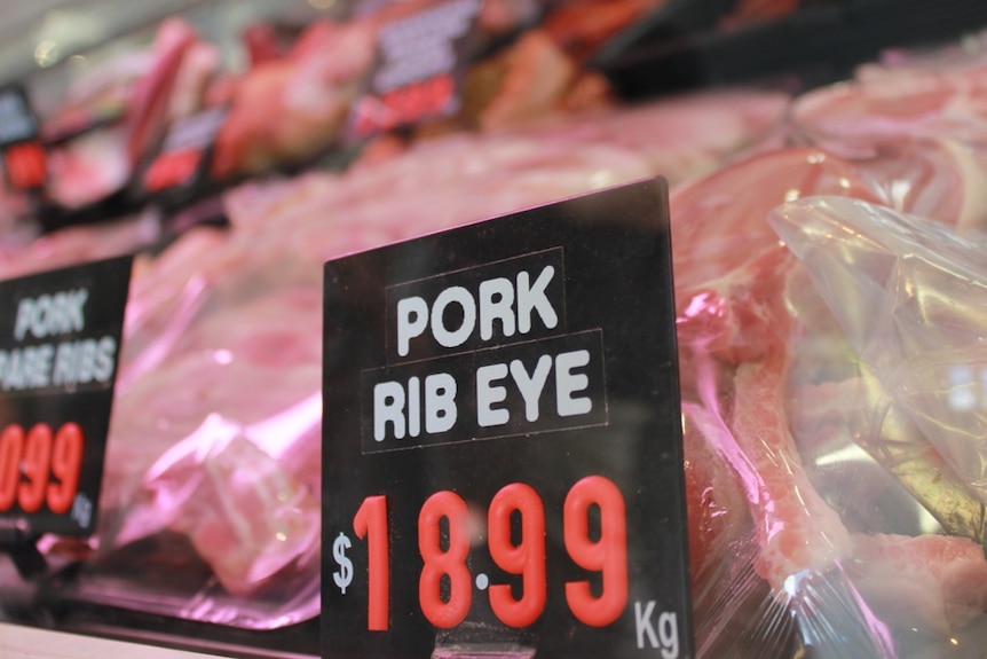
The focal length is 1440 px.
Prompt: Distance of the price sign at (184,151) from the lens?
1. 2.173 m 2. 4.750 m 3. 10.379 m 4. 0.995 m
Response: 4.

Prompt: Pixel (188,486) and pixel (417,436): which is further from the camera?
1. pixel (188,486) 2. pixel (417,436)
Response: 1.

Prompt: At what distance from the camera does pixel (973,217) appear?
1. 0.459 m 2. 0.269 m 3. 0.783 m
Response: 1.

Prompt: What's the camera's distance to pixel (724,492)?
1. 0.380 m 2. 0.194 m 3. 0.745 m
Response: 1.

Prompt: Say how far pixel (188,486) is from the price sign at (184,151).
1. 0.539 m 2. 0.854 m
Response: 1.

